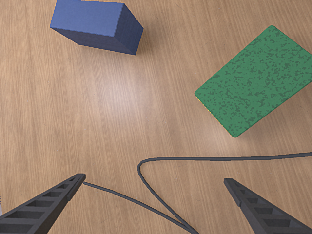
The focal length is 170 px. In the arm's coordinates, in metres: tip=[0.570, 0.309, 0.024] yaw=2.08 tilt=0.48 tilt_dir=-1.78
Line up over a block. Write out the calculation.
Block: pixel (98, 25)
Going straight down, the gripper lands at: (181, 159)
Error right in the picture: about -0.093 m
Error up in the picture: about 0.158 m
Picture right, in the arm's axes = (cos(yaw), sin(yaw)) = (cos(2.08), sin(2.08)) = (-0.487, 0.873)
Picture up, in the arm's axes = (-sin(yaw), cos(yaw)) = (-0.873, -0.487)
Move = error right * picture right + error up * picture up = -0.093 * (-0.487, 0.873) + 0.158 * (-0.873, -0.487) = (-0.093, -0.158) m
New position = tip + move = (0.570, 0.309) + (-0.093, -0.158) = (0.477, 0.151) m
Distance to move = sqrt((-0.093)^2 + (-0.158)^2) = 0.183 m
Lined up before the move (within 0.02 m)? 0.183 >= 0.02, so no
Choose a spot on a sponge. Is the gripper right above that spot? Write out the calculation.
Sponge: pixel (256, 81)
Going straight down, the gripper lands at: (181, 159)
Error right in the picture: about 0.077 m
Error up in the picture: about 0.084 m
Picture right, in the arm's axes = (cos(yaw), sin(yaw)) = (cos(2.08), sin(2.08)) = (-0.487, 0.873)
Picture up, in the arm's axes = (-sin(yaw), cos(yaw)) = (-0.873, -0.487)
Move = error right * picture right + error up * picture up = 0.077 * (-0.487, 0.873) + 0.084 * (-0.873, -0.487) = (-0.111, 0.026) m
New position = tip + move = (0.570, 0.309) + (-0.111, 0.026) = (0.459, 0.335) m
Distance to move = sqrt((-0.111)^2 + 0.026^2) = 0.114 m
Lined up (within 0.02 m)? 0.114 >= 0.02, so no
